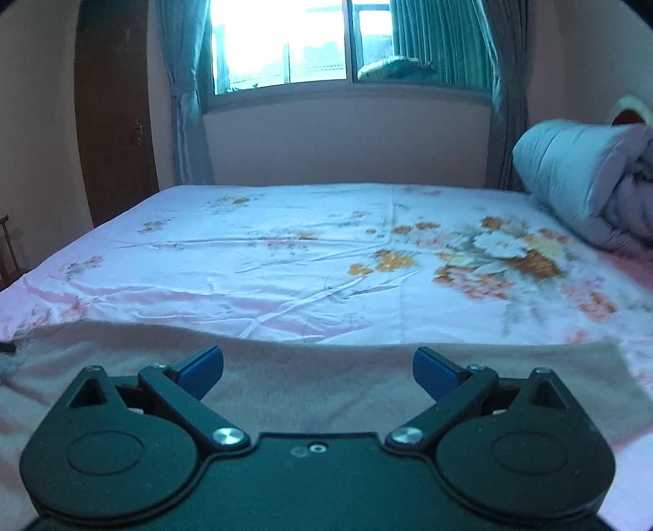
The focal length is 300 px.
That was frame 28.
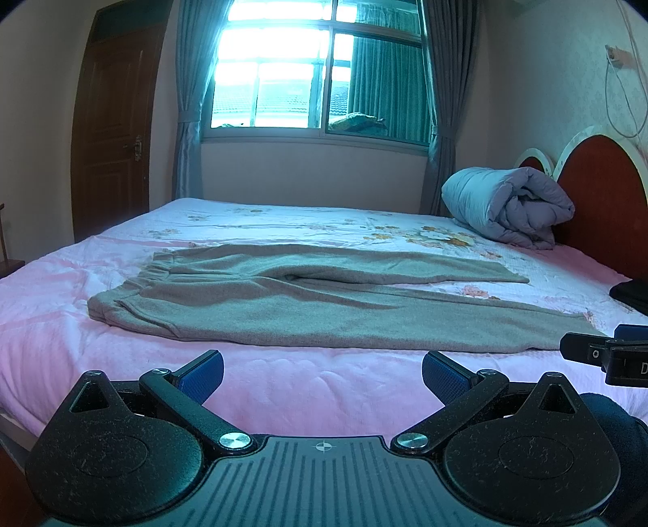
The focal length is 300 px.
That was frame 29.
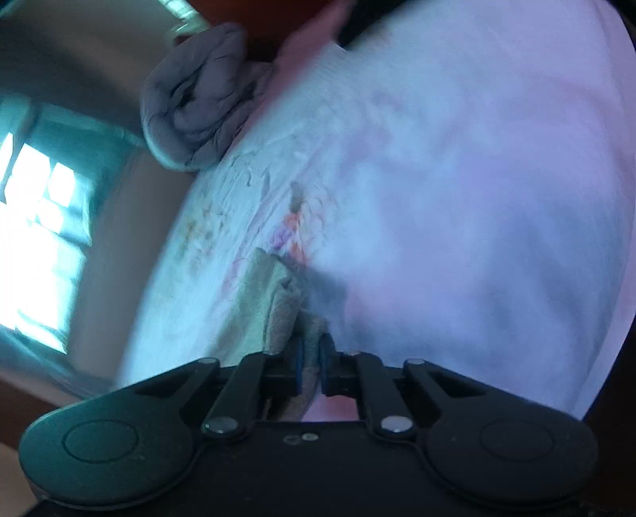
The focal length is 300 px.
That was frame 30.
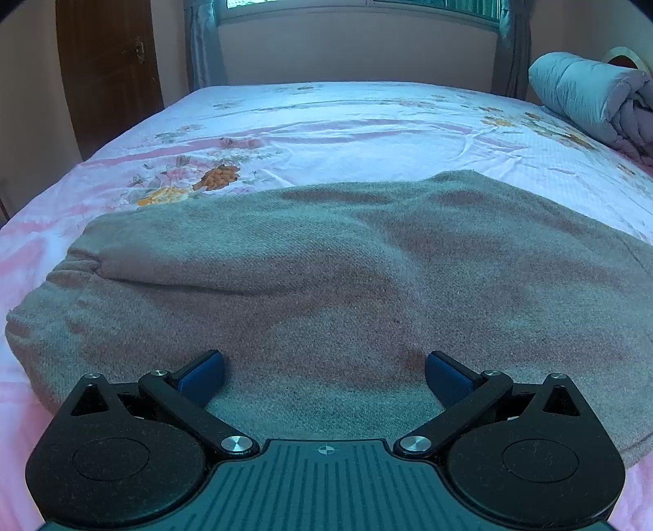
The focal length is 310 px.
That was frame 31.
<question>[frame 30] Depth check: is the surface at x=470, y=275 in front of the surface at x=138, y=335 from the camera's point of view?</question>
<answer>yes</answer>
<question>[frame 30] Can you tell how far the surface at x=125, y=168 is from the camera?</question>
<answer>around 1.484 m</answer>
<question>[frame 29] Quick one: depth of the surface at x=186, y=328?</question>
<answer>around 0.332 m</answer>
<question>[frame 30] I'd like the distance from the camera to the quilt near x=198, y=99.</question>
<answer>around 0.742 m</answer>
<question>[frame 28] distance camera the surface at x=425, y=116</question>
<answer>around 1.328 m</answer>
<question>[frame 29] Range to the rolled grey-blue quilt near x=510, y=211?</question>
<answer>around 1.046 m</answer>
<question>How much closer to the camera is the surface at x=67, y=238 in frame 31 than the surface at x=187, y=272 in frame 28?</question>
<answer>0.246 m</answer>
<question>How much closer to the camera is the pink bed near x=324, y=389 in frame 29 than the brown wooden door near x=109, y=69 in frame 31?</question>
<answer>0.863 m</answer>
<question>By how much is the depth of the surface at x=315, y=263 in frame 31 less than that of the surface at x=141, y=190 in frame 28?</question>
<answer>1.559 m</answer>
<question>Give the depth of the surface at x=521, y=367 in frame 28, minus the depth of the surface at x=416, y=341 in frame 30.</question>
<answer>0.135 m</answer>
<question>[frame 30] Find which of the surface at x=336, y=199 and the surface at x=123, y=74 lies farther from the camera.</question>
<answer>the surface at x=123, y=74</answer>
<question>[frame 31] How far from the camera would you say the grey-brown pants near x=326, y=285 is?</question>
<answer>around 0.162 m</answer>
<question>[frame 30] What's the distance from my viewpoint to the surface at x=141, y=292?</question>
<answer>around 1.654 m</answer>
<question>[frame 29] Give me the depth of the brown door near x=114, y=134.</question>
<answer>around 1.635 m</answer>
